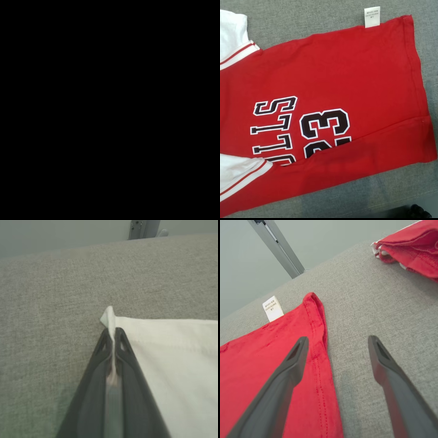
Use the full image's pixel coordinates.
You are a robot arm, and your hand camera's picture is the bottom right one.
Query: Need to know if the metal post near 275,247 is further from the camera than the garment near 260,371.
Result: Yes.
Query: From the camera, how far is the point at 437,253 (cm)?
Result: 12.3 cm.
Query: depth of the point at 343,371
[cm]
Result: 14.2 cm.
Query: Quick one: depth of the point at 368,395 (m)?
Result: 0.121 m.
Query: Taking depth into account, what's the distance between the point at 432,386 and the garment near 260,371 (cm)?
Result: 18.0 cm.
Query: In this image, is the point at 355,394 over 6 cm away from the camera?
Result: Yes.
